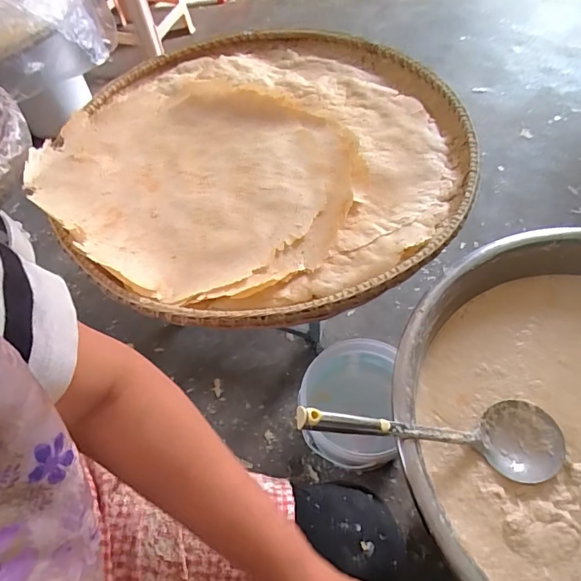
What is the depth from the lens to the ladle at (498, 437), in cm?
56.6
